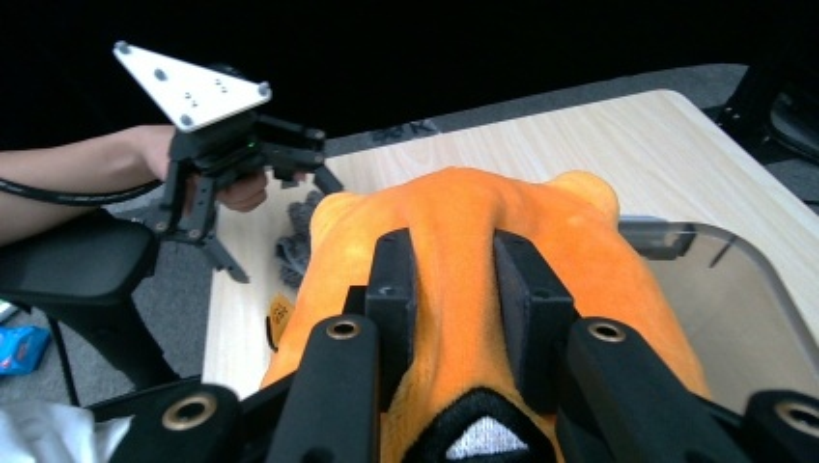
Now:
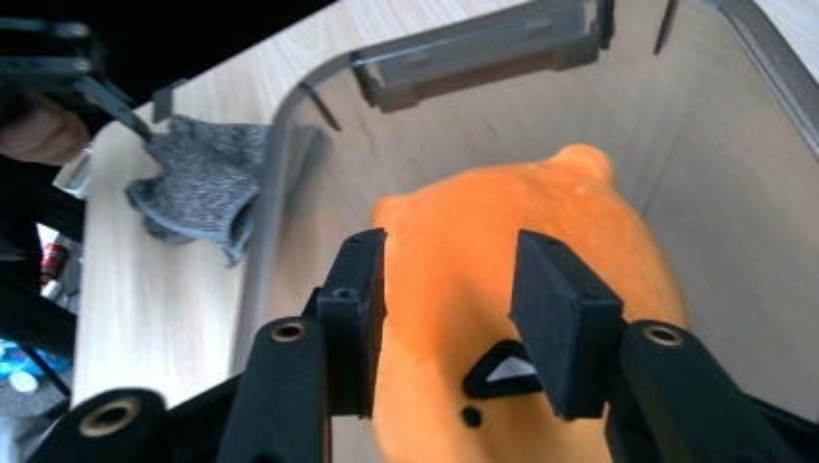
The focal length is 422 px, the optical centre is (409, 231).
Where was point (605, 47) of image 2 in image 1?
[681, 255]
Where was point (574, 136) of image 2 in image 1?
hidden
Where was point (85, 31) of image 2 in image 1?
[322, 135]
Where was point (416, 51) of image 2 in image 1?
hidden
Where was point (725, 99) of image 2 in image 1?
[750, 307]
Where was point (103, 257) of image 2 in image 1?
[231, 293]
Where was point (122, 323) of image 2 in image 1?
[247, 348]
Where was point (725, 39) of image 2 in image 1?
[754, 277]
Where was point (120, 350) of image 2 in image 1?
[244, 371]
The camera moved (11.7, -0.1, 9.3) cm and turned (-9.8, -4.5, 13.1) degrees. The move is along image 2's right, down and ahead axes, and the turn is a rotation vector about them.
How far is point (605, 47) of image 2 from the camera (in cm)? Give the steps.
Same point in image 1: (681, 255)
Lens distortion: small
Corrected for the turn = (681, 255) rotated by (9.8, 4.5, -13.1) degrees = (726, 111)
Parallax in x = 726 − 605 = 121 px
Pixels from centre = 726 − 409 = 317 px
Depth = (focal length × move right − pixels from centre × move ahead) ÷ parallax = (422 × 11.7 − 317 × 9.3) ÷ 121 = (4937.4 − 2948.1) ÷ 121 = 1989.3 ÷ 121 = 16.4 cm
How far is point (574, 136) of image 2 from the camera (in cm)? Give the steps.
Same point in image 1: hidden, so can't triangulate
Depth ≈ 27.0 cm
